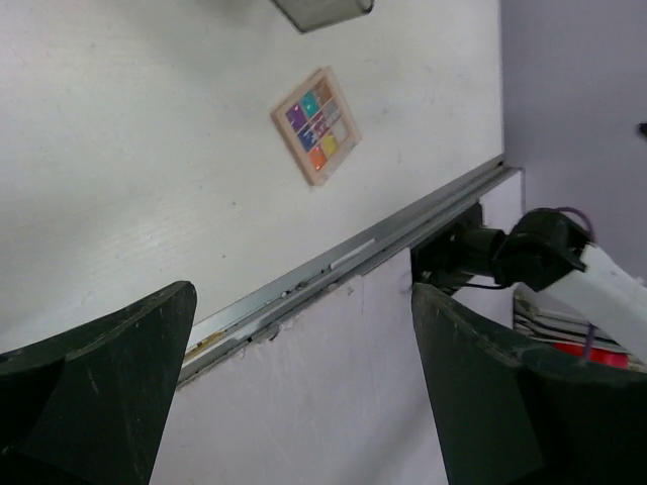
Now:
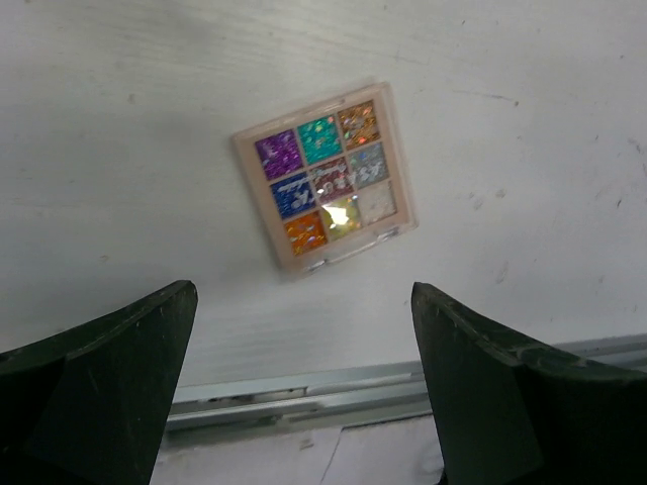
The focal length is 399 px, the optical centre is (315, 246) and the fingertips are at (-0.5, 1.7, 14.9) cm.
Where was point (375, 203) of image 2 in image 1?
[340, 132]
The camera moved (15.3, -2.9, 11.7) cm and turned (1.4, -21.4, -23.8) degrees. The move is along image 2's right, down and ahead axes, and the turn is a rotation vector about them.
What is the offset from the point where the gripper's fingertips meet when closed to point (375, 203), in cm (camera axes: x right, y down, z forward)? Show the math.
Same point in image 1: (340, 132)
Lens distortion: small
Without the rotation = (340, 132) rotated by (-1.4, 21.4, 23.8) degrees = (545, 184)
Shift in x = 545 − 375 = 170 px
Pixels from centre = 545 − 315 = 230 px
Depth = (focal length × move right − pixels from centre × move ahead) ÷ shift = (399 × 15.3 − 230 × 11.7) ÷ 170 = (6104.7 − 2691) ÷ 170 = 3413.7 ÷ 170 = 20.1 cm
Right of the camera = (x − centre x) × depth ÷ focal length = (375 − 315) × 20.1 ÷ 399 = 3.0 cm
Down from the camera = (y − centre y) × depth ÷ focal length = (203 − 246) × 20.1 ÷ 399 = -2.2 cm
From the fingertips = (right, down, depth) − fingertips = (3.0, -2.2, 20.1) − (-0.5, 1.7, 14.9) = (3.5, -3.9, 5.2) cm
If I closed now, would that point be between the fingertips? no
